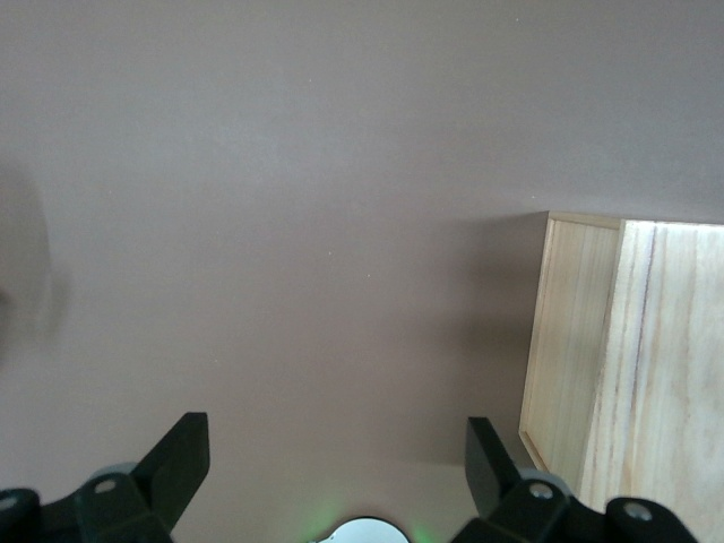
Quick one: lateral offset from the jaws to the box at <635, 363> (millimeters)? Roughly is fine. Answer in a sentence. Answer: The side-to-side move that centers the gripper on the box at <635, 363> is 280 millimeters right.
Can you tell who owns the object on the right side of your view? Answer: No, I can't tell who owns it from the photo.
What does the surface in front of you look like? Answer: It is a plain, smooth greyish surface that is mostly empty.
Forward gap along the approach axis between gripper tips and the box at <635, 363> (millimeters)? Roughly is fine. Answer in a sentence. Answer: The fingertips would come level with the box at <635, 363> after a forward move of 268 millimeters.
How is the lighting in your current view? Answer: Fairly dim, with soft shadows
